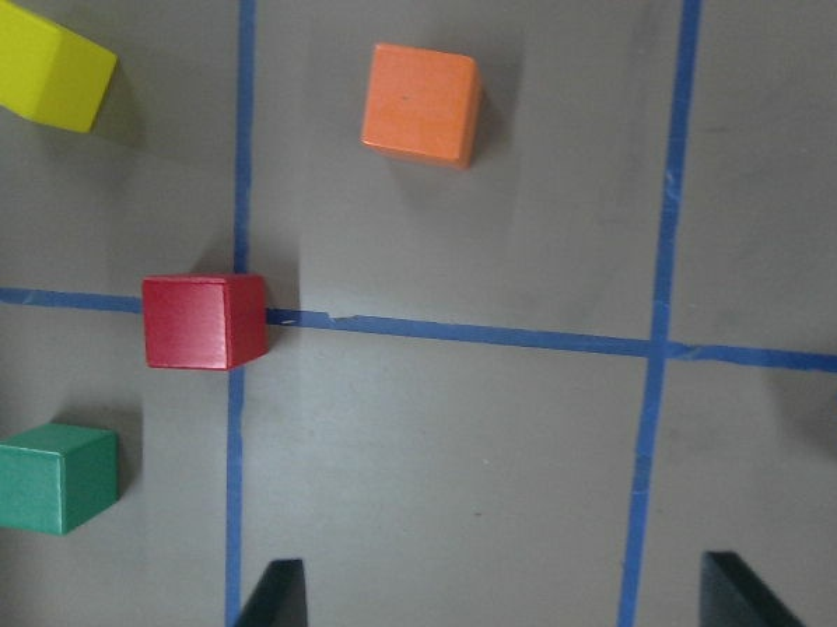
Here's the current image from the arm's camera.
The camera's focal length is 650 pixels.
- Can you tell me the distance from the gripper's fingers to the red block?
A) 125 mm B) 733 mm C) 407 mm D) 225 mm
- D) 225 mm
